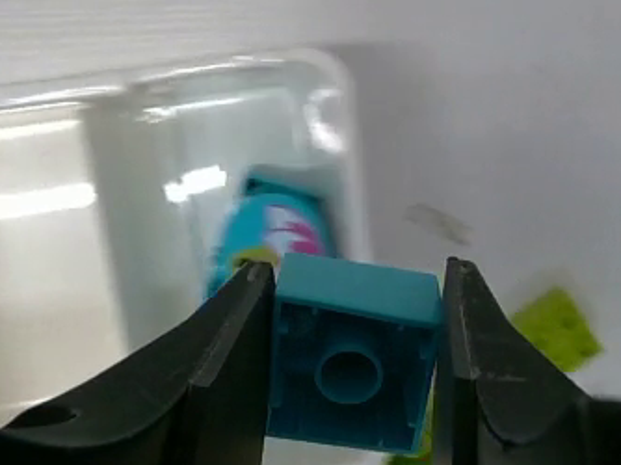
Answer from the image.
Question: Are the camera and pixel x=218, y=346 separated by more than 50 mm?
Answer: yes

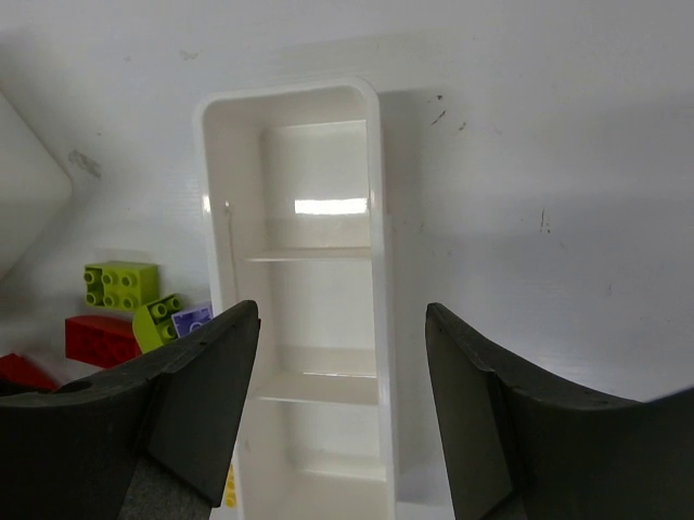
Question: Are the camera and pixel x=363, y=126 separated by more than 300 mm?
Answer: no

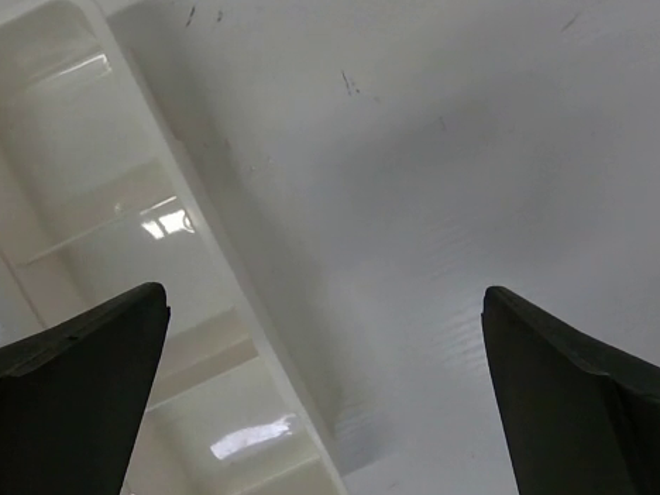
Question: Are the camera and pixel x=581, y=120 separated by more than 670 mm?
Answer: no

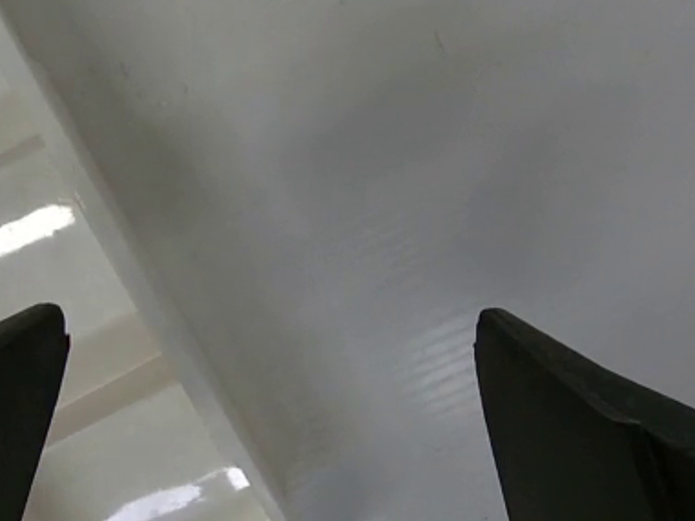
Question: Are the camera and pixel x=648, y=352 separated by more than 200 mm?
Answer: yes

